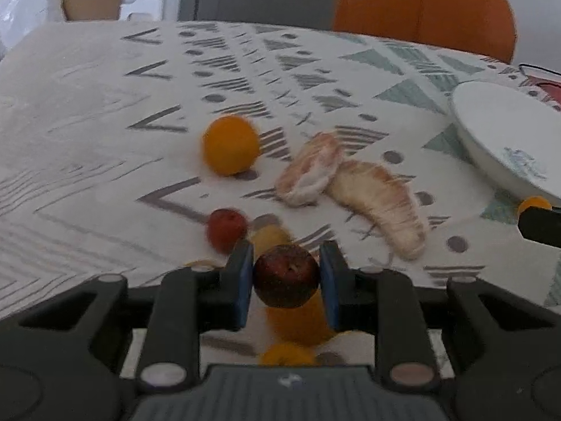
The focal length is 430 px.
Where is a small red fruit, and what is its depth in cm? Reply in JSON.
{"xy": [226, 230], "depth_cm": 22.4}
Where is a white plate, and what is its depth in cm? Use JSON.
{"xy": [532, 146], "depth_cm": 40.5}
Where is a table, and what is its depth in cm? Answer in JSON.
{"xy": [77, 135], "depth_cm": 27.9}
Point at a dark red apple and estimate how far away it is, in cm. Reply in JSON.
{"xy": [286, 276], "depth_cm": 12.8}
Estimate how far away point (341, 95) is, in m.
0.399
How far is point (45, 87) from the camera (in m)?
0.321
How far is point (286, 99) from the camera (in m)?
0.372
